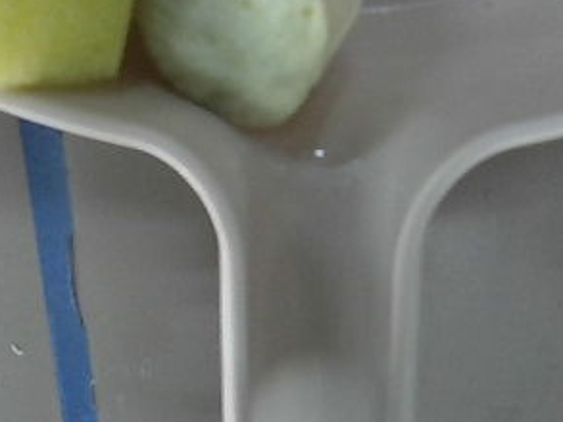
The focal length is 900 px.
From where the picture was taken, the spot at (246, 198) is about 15.8 centimeters away.
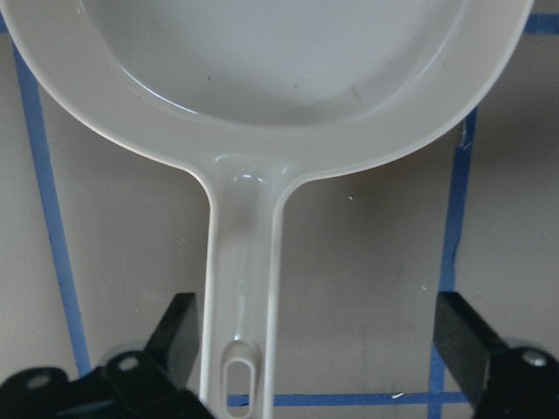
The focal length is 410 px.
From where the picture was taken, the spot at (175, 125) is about 21.3 centimeters away.
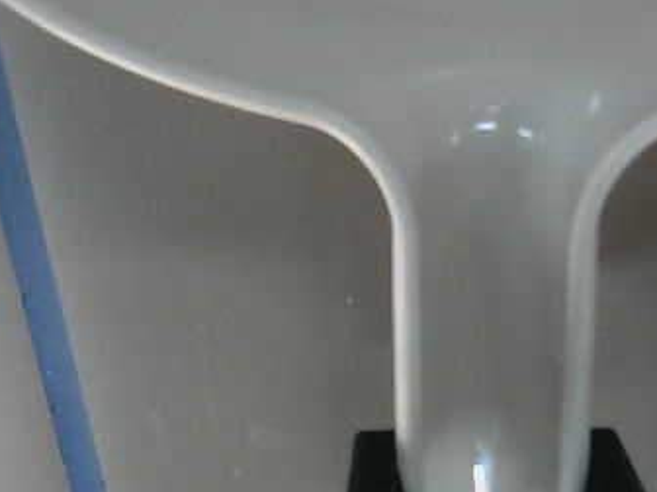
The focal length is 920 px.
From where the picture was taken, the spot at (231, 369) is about 22.5 centimeters away.
